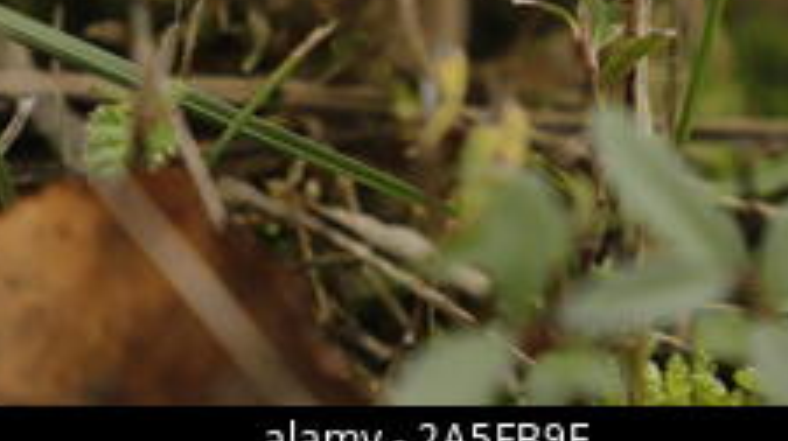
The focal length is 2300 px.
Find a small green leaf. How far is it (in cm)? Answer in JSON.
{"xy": [667, 194], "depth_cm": 15.6}
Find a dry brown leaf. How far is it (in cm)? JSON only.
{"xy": [113, 309], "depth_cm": 16.5}
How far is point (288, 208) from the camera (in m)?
0.185
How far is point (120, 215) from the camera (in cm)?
16.7
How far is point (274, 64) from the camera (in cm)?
20.4
